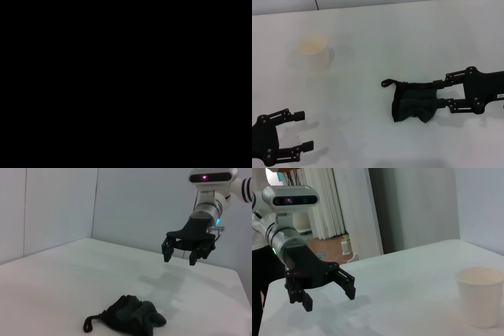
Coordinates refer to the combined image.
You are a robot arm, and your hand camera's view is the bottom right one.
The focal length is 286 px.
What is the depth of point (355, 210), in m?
2.63
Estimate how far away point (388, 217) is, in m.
2.37
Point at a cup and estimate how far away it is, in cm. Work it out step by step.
Position in the image: (481, 295)
Edge pixels: (479, 267), (479, 327)
Span in the image = 327 − 267 = 60 px
True span ≈ 10.1 cm
Distance = focal length × true span ÷ span in the image = 286 × 10.1 ÷ 60 = 48.1 cm
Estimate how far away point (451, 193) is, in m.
1.41
